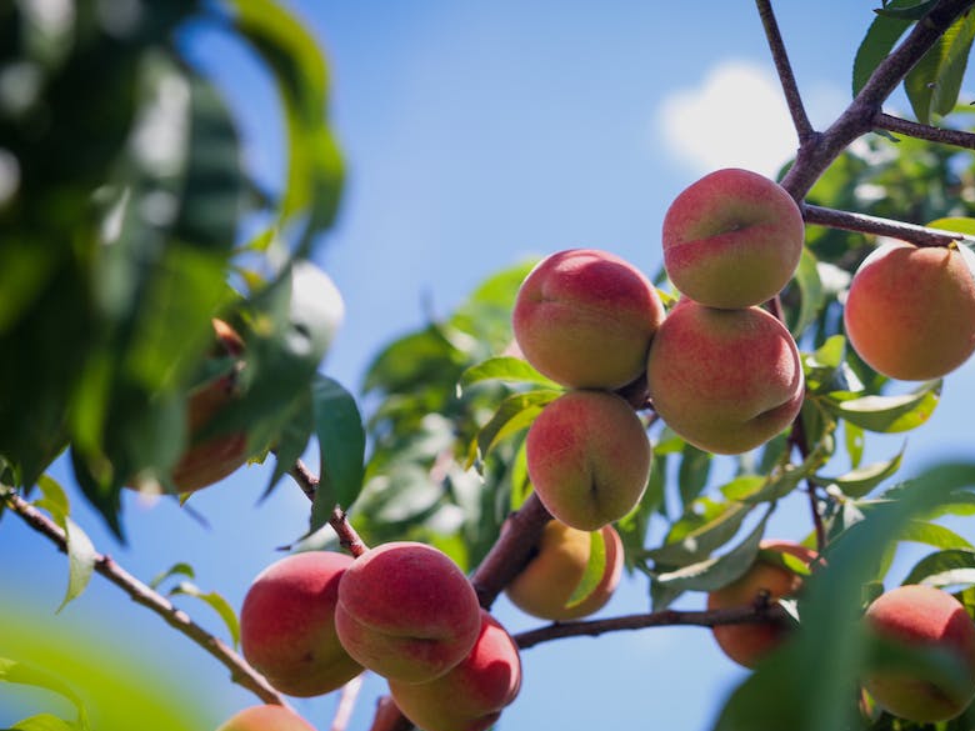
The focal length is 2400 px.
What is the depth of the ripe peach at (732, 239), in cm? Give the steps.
Opposite edges: (661, 239), (804, 239)
True size ≈ 6.1 cm
Size in pixels = 804 − 661 = 143 px
Depth = focal length × true size / size in pixels = 2400 × 6.1 / 143 = 102.4 cm
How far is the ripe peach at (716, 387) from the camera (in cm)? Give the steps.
Opposite edges: (647, 377), (804, 377)
True size ≈ 6.8 cm
Size in pixels = 804 − 647 = 157 px
Depth = focal length × true size / size in pixels = 2400 × 6.8 / 157 = 103.9 cm
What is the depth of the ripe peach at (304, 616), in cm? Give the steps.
Opposite edges: (304, 552), (303, 698)
True size ≈ 6.3 cm
Size in pixels = √((304 − 303)² + (698 − 552)²) = 146 px
Depth = focal length × true size / size in pixels = 2400 × 6.3 / 146 = 103.6 cm
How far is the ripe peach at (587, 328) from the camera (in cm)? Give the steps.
Opposite edges: (511, 319), (663, 319)
True size ≈ 6.7 cm
Size in pixels = 663 − 511 = 152 px
Depth = focal length × true size / size in pixels = 2400 × 6.7 / 152 = 105.8 cm
